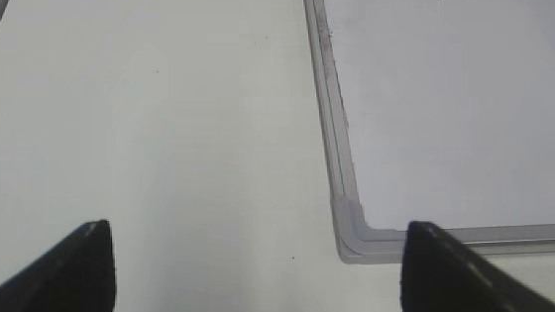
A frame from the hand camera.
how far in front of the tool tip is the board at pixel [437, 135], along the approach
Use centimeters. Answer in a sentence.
Depth-wise, along the approach, the board at pixel [437, 135] lies in front of the fingers by 27.4 centimeters.
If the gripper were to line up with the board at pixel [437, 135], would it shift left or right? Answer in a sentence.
Aligning the TCP with the board at pixel [437, 135] requires a shift to the right.
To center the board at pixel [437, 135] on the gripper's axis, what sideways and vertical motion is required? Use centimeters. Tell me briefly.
It's 15.8 centimeters right and 7.3 centimeters down.
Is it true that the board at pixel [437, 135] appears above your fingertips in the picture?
Yes.
